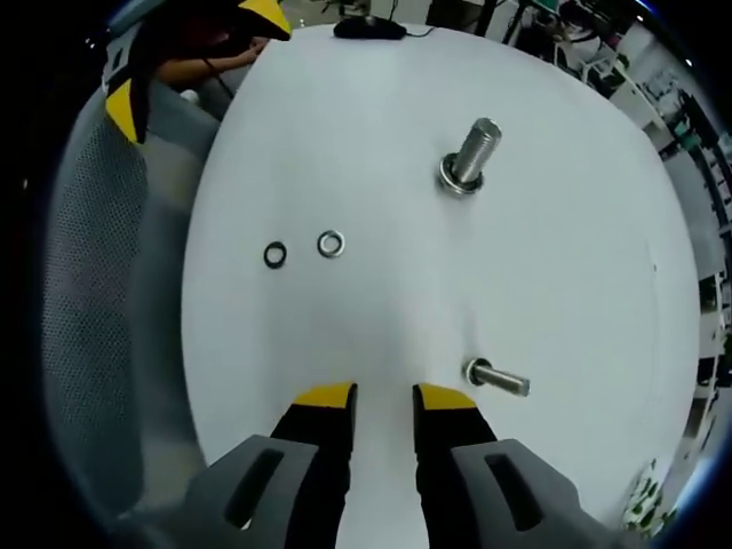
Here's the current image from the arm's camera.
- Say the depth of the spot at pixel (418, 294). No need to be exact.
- The distance from the camera to the spot at pixel (418, 294) is 0.16 m.
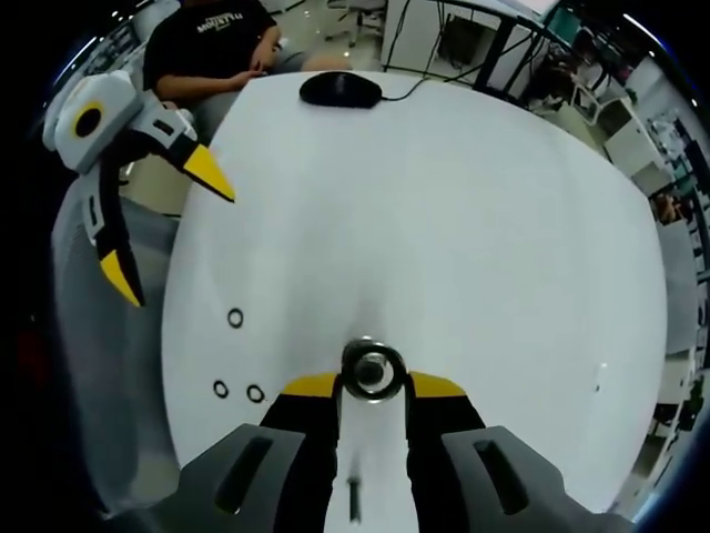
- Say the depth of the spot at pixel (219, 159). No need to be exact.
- The distance from the camera to the spot at pixel (219, 159) is 0.23 m.
